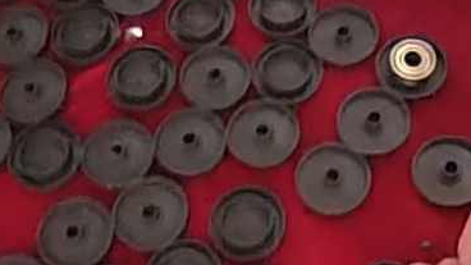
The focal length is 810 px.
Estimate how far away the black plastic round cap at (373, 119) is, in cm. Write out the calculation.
Edges: (336, 123), (411, 123)
Physical size: about 3.5 cm
Size in the image = 411 - 336 = 75 px
Depth = focal length * physical size / size in the image = 810 * 3.5 / 75 = 37.8 cm
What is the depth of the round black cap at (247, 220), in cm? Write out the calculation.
Edges: (248, 186), (248, 263)
Physical size: about 3.4 cm
Size in the image = 263 - 186 = 77 px
Depth = focal length * physical size / size in the image = 810 * 3.4 / 77 = 35.8 cm
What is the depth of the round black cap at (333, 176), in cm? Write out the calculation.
Edges: (294, 181), (372, 181)
Physical size: about 3.5 cm
Size in the image = 372 - 294 = 78 px
Depth = focal length * physical size / size in the image = 810 * 3.5 / 78 = 36.3 cm
